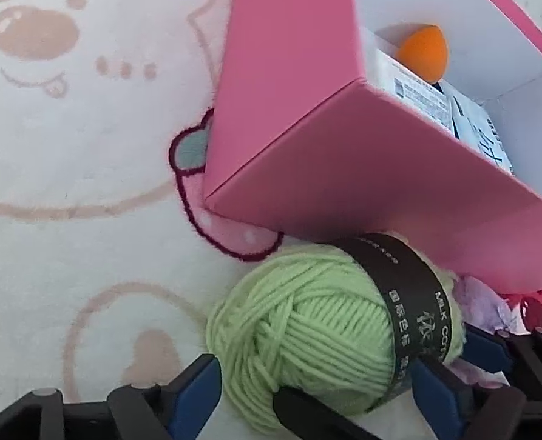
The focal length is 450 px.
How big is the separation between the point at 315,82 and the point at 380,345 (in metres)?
0.09

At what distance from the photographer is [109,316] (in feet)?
0.55

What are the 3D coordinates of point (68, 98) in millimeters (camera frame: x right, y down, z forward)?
(-96, -58, 193)

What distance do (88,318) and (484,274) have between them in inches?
9.56

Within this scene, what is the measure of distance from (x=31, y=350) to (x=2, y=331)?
0.01m

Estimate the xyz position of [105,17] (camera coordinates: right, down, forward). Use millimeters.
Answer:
(-92, -112, 220)

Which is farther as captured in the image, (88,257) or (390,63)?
(390,63)

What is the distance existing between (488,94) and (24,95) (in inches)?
15.77

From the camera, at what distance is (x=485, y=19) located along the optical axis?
1.031ft

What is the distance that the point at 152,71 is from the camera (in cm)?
22.5

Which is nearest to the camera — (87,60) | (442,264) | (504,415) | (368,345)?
(504,415)

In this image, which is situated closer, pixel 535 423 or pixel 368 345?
pixel 535 423

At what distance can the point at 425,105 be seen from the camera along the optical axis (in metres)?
0.31

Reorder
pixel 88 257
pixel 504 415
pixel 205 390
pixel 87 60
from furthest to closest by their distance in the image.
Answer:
pixel 87 60 → pixel 88 257 → pixel 205 390 → pixel 504 415

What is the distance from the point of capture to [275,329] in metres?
0.15

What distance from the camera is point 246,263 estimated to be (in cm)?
21.3

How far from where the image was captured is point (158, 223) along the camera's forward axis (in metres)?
0.20

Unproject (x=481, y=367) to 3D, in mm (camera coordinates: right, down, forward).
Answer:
(104, 73, 200)

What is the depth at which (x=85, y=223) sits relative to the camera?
0.18 meters

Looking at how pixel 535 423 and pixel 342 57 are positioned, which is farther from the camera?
pixel 342 57

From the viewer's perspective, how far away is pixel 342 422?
5.52 inches

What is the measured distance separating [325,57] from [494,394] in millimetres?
114

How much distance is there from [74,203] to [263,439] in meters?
0.13
